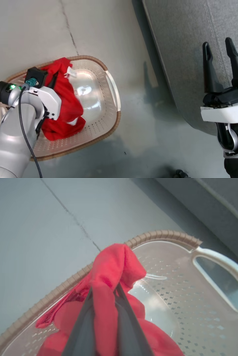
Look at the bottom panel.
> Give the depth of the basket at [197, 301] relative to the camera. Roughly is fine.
The basket at [197, 301] is at a depth of 8 inches.
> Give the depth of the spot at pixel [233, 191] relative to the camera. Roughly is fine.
The spot at pixel [233, 191] is at a depth of 9 inches.
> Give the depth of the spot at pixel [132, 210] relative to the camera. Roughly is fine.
The spot at pixel [132, 210] is at a depth of 16 inches.
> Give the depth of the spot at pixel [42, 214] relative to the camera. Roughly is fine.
The spot at pixel [42, 214] is at a depth of 13 inches.
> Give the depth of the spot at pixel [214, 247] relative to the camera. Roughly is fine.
The spot at pixel [214, 247] is at a depth of 13 inches.
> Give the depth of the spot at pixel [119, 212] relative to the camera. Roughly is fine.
The spot at pixel [119, 212] is at a depth of 15 inches.
